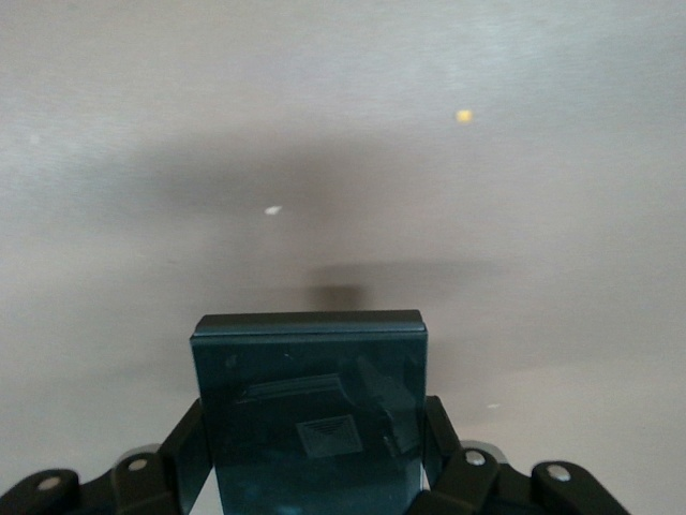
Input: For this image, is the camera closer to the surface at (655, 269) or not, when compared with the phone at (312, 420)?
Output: no
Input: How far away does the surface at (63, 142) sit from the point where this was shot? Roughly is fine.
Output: about 16 centimeters
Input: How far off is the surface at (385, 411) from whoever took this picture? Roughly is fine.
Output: about 13 centimeters
